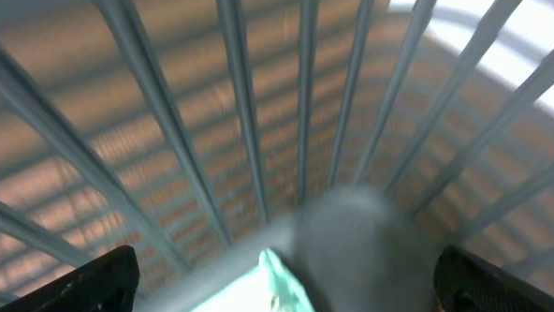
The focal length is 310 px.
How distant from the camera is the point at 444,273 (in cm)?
9.1

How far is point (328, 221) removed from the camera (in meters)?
0.27

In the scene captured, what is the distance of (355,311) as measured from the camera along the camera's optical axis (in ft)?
0.77

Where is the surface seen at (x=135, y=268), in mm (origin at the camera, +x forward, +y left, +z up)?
(95, 45, -35)

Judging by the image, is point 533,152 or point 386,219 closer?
point 533,152

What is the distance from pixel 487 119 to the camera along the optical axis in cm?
17.3

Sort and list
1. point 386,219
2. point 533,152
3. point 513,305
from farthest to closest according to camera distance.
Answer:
point 386,219 > point 533,152 > point 513,305

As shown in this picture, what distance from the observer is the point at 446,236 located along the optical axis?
25.2cm

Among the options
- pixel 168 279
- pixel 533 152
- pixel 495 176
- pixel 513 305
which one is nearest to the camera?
pixel 513 305

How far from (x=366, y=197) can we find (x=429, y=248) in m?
0.07

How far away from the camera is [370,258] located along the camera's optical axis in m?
0.26

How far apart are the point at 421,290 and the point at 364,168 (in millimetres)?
112

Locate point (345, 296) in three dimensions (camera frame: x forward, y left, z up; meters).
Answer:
(0.240, -0.055, -0.112)

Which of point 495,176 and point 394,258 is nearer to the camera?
point 495,176

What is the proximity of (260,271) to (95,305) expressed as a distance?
0.613 feet

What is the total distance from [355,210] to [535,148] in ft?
0.47

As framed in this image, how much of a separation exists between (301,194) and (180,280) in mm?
124

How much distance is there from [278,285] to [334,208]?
0.275 ft

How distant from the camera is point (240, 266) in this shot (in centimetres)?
25.4

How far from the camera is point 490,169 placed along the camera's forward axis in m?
0.19

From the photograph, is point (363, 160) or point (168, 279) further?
point (363, 160)

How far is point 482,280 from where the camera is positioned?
7.4cm

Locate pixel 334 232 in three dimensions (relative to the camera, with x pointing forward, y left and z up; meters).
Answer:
(0.267, -0.051, -0.068)
